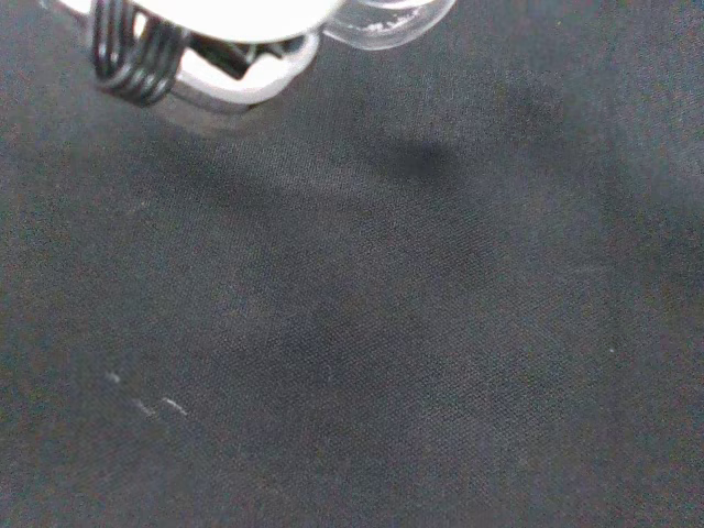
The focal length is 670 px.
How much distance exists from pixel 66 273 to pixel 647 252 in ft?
0.471

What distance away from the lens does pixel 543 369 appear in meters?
0.159

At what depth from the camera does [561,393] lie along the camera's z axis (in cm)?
15.7

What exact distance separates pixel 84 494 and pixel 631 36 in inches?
7.55

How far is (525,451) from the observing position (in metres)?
0.151

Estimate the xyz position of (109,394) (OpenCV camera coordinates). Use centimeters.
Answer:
(-5.4, 2.8, 14.8)

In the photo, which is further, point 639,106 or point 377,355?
point 639,106

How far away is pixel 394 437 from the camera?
150mm

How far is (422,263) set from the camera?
0.550ft

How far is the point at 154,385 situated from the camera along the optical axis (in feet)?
0.491

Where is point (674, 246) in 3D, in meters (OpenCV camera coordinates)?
(0.083, -0.005, 0.176)

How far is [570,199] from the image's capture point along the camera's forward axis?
0.586 ft

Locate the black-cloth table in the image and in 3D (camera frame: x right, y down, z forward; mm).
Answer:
[353, 330], at (0, 16, 159)

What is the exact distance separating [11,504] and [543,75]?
17.1 centimetres

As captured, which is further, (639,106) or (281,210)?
(639,106)

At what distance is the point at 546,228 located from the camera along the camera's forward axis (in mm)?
175

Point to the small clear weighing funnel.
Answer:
(391, 23)

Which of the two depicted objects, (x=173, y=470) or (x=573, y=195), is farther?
(x=573, y=195)

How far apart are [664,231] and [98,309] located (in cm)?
14.3
